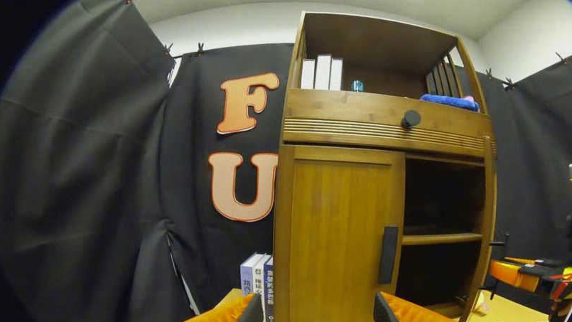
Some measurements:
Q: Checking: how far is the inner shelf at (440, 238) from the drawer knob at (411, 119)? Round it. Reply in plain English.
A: In the real scene, the inner shelf at (440, 238) and the drawer knob at (411, 119) are separated by 34 centimeters, point to point.
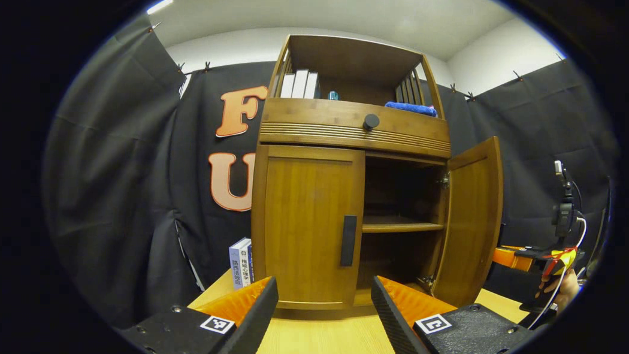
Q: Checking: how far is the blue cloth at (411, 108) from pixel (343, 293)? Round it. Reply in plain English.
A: In the real scene, the blue cloth at (411, 108) and pixel (343, 293) are separated by 69 centimeters, point to point.
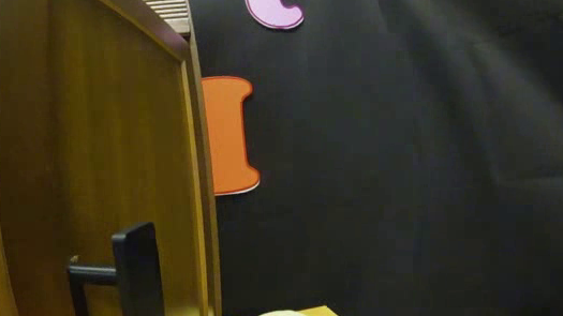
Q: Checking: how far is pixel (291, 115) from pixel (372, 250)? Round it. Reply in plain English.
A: In the real scene, pixel (291, 115) and pixel (372, 250) are separated by 49 centimeters, point to point.
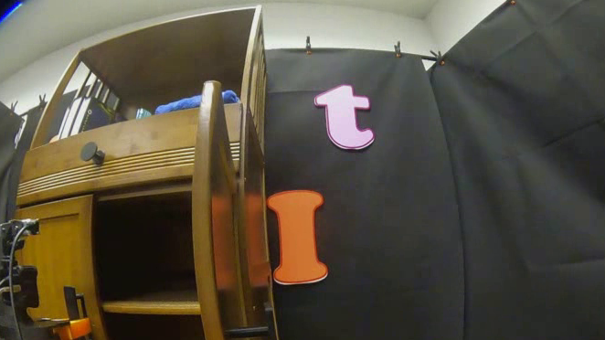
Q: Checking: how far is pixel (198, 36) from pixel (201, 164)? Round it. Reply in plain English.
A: In the real scene, pixel (198, 36) and pixel (201, 164) are separated by 83 centimeters, point to point.
